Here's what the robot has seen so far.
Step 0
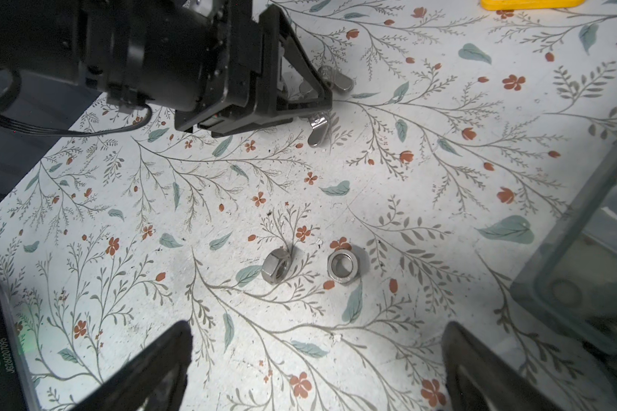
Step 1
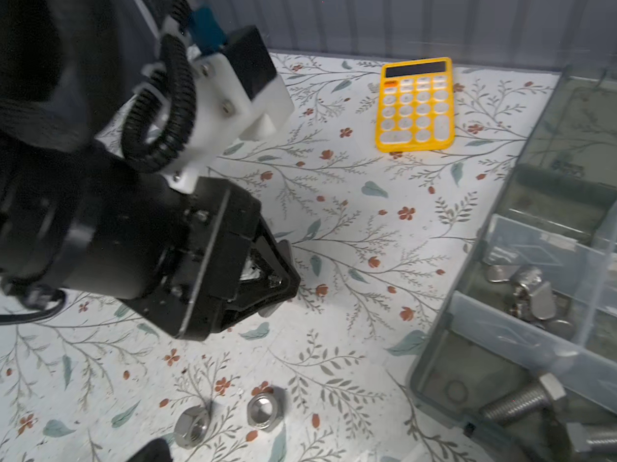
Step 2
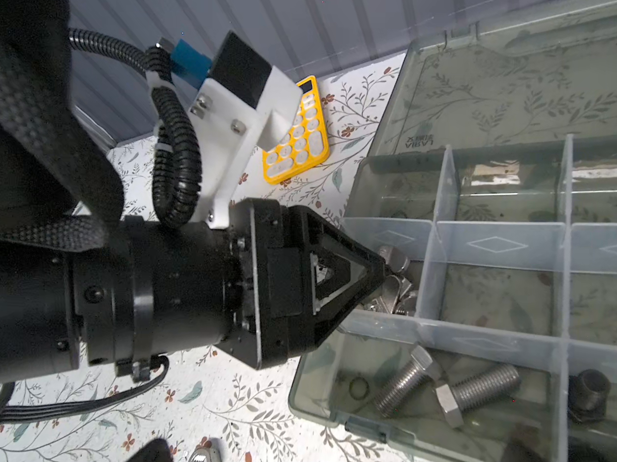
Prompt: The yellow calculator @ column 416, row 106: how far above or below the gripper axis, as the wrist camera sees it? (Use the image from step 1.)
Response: 72 mm up.

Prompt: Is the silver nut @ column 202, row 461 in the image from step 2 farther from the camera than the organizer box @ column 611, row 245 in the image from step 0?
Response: Yes.

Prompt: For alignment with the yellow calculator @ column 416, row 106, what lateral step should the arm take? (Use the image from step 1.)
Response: 97 mm to the right.

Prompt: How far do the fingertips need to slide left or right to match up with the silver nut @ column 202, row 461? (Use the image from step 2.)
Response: 108 mm to the left.

